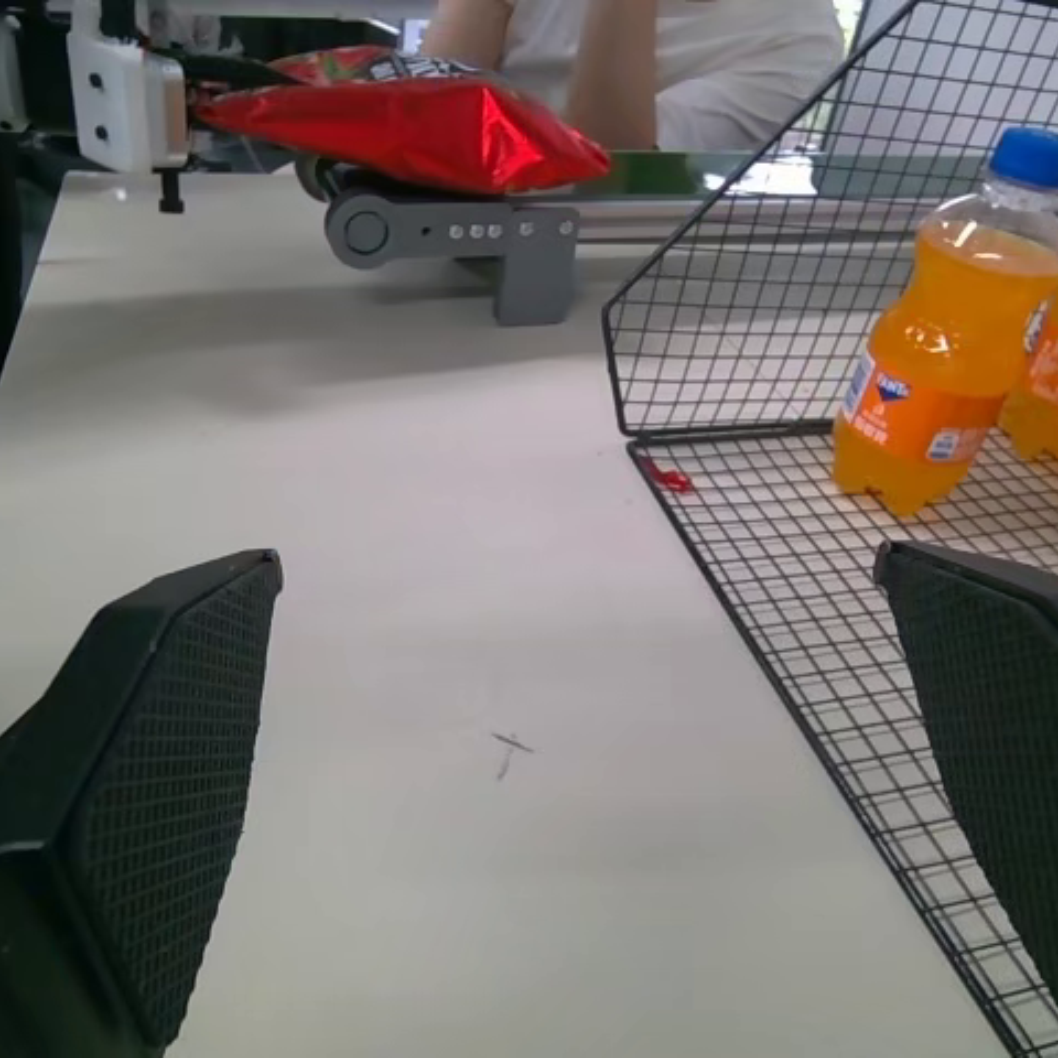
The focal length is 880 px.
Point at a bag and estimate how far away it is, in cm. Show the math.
Location: (402, 133)
Opposite edges: (269, 88), (607, 160)
Size in the image = sqrt((607 - 269)**2 + (160 - 88)**2) = 346 px
True size ~ 17.7 cm
Depth = focal length * true size / size in the image = 880 * 17.7 / 346 = 45.0 cm
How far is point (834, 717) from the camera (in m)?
0.301
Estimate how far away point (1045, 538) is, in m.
0.393
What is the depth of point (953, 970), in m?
0.236
